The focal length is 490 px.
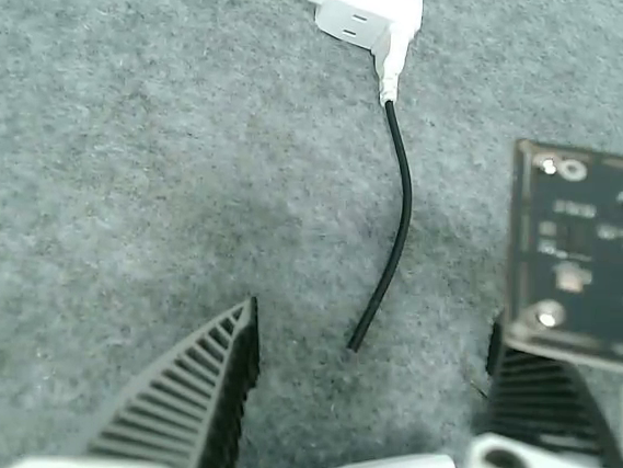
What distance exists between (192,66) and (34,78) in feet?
0.20

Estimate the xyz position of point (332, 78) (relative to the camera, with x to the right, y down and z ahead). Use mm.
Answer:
(10, -78, 247)

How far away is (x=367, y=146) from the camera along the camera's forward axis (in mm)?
236

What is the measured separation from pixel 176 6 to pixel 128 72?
4.9 cm

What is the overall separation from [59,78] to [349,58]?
13.9cm

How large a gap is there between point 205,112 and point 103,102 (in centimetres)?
4.0

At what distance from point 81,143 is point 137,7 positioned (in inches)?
3.07

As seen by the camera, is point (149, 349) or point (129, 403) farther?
point (149, 349)

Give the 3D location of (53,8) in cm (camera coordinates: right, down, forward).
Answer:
(-10.7, -9.3, 20.4)

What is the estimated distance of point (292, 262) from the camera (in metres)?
0.20

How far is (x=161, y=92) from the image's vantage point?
0.20 m

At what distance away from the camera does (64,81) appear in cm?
19.1

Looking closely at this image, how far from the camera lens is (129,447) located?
7.5 cm

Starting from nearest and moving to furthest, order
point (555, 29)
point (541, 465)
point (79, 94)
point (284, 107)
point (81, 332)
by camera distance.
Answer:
point (541, 465)
point (81, 332)
point (79, 94)
point (284, 107)
point (555, 29)

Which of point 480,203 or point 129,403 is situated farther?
point 480,203

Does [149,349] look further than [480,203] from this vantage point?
No

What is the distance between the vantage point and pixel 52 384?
149 millimetres

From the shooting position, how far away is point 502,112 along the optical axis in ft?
0.94

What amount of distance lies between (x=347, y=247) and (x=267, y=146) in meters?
0.06

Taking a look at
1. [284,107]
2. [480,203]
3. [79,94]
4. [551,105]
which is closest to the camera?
[79,94]

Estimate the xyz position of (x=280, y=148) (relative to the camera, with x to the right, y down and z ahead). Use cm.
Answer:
(-1.3, -3.7, 21.6)

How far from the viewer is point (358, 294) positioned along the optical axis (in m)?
0.20

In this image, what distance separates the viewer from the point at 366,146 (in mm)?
236
